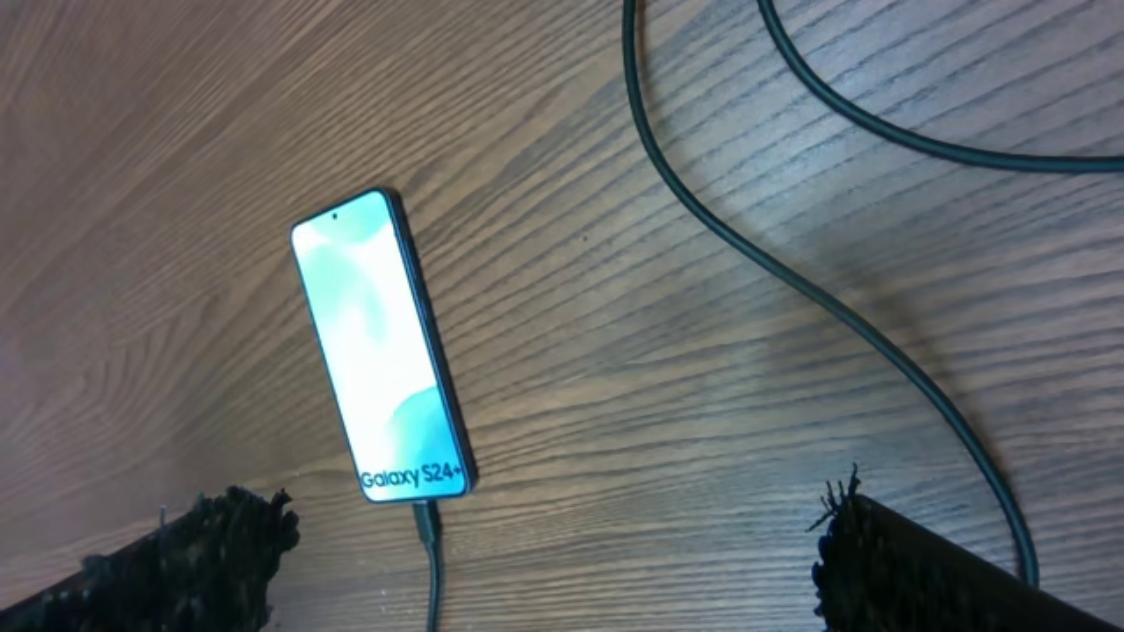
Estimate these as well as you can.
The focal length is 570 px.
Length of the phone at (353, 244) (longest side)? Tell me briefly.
The actual length of the phone at (353, 244) is close to 0.158 m.

